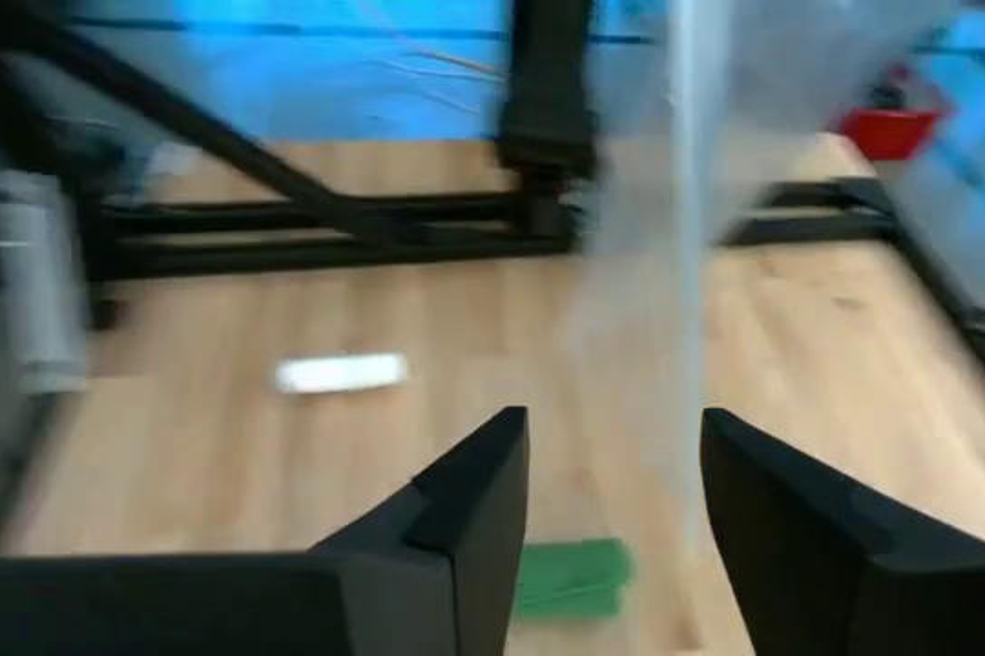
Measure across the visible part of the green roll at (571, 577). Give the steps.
Physical span ~ 4.3 cm
Opposite edges: (569, 542), (574, 618)
Span in pixels = sqrt((574 - 569)**2 + (618 - 542)**2) = 76 px
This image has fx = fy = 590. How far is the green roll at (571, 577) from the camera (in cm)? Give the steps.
Distance from the camera = focal length * physical span / span in pixels = 590 * 4.3 / 76 = 33.4 cm
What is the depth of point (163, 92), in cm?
38.2
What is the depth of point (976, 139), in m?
2.451
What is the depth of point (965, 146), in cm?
241.1
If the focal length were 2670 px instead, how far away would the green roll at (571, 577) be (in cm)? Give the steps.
Distance from the camera = focal length * physical span / span in pixels = 2670 * 4.3 / 76 = 151.1 cm
